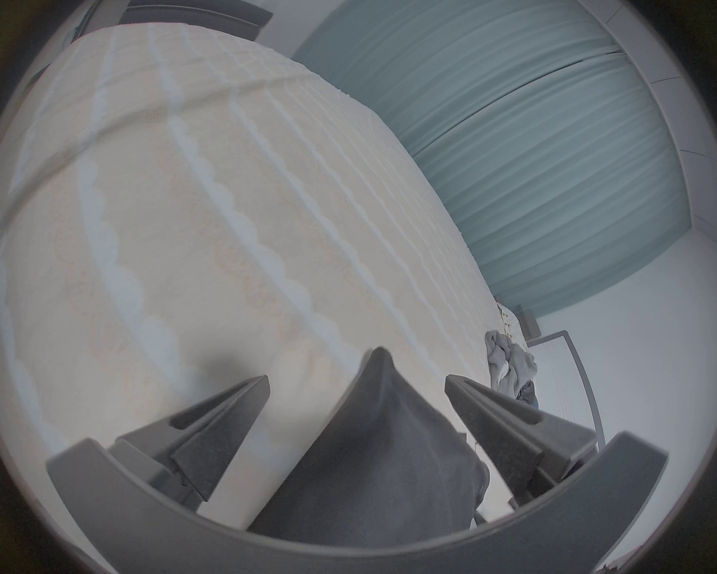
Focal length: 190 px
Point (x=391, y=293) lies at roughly 20 cm from the camera.
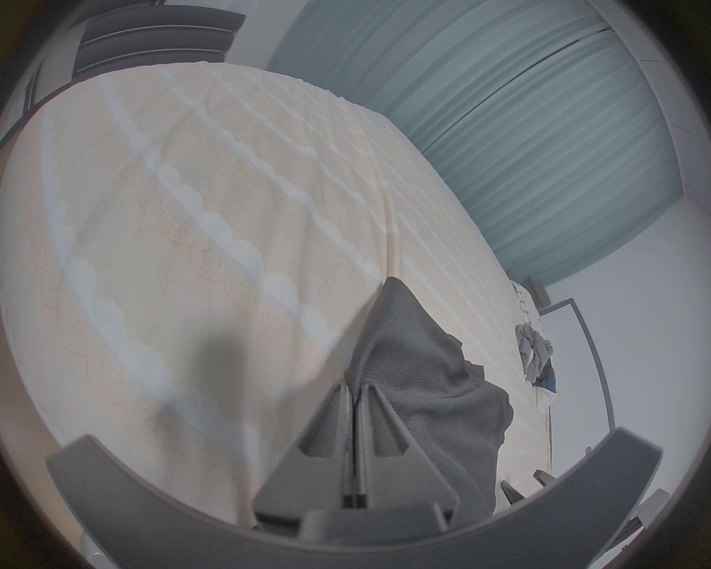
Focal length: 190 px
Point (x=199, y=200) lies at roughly 9 cm from the camera.
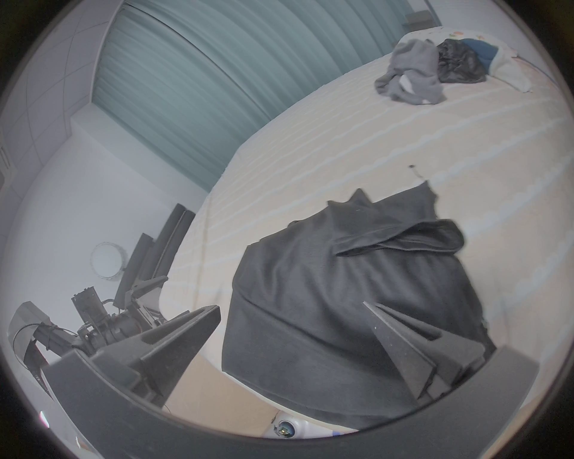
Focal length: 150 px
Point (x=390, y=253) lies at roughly 13 cm from the camera.
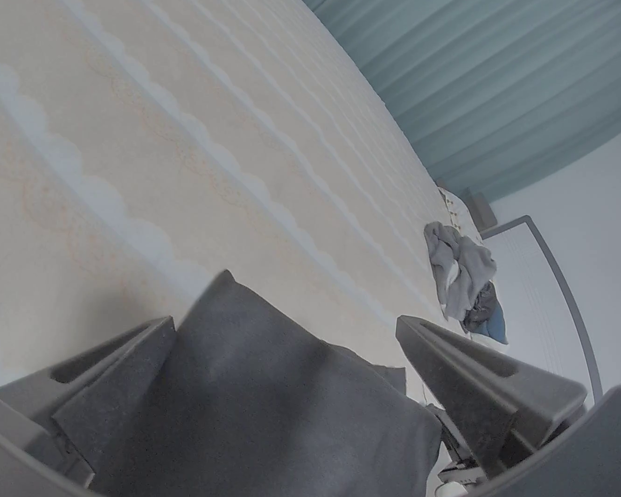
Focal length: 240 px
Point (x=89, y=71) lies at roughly 8 cm from the camera.
